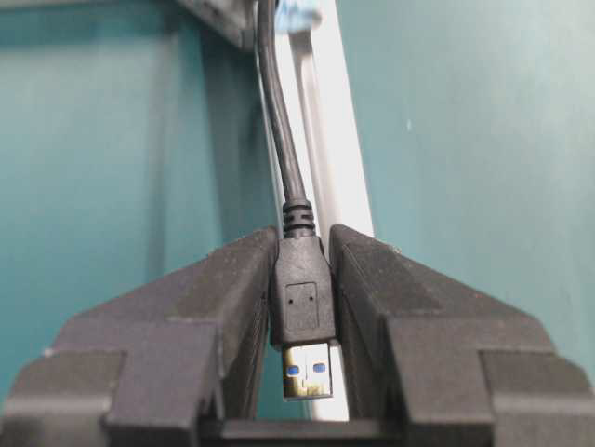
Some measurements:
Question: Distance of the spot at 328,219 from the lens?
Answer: 201 mm.

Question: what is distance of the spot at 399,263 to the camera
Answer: 118 mm or so.

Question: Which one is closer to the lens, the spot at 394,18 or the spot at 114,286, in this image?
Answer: The spot at 114,286 is in front.

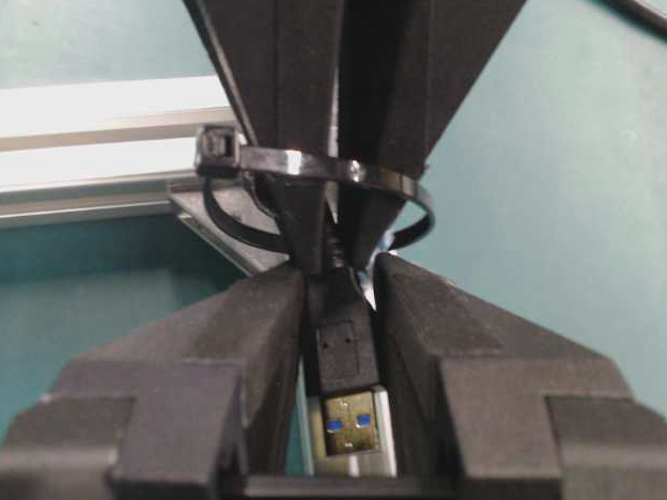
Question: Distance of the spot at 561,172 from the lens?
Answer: 238 mm.

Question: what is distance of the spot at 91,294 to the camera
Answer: 206 mm or so.

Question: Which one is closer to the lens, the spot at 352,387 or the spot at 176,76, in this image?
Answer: The spot at 352,387 is in front.

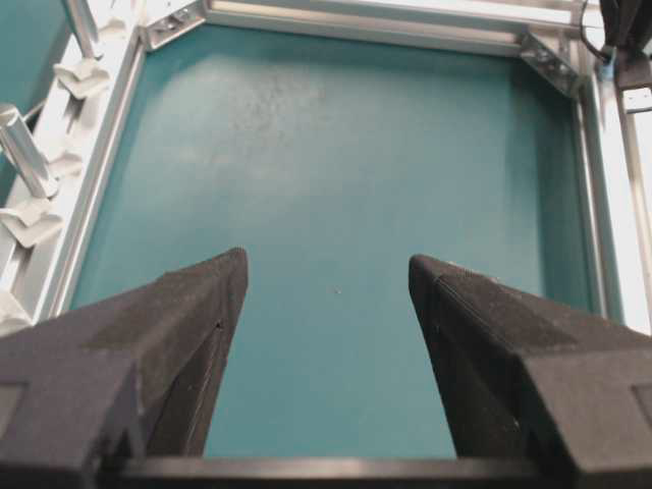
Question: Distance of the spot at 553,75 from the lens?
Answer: 358 mm.

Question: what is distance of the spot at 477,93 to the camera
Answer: 363 mm or so.

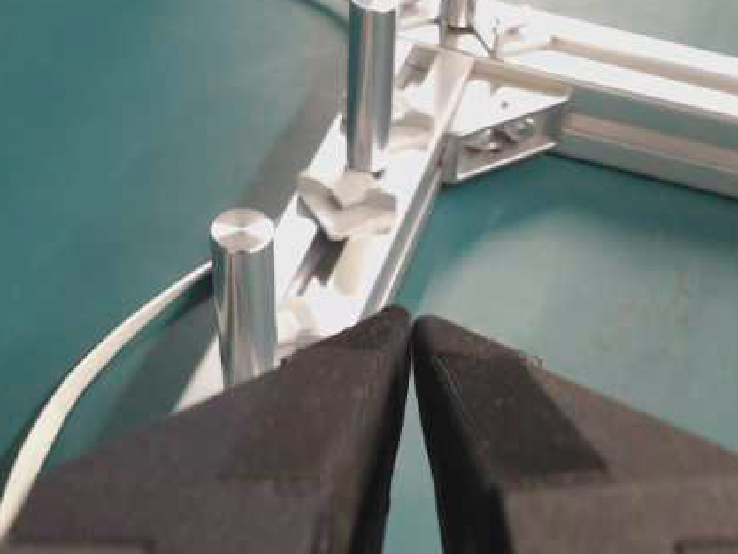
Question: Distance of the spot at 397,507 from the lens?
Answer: 263 mm.

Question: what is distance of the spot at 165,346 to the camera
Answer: 291 mm or so.

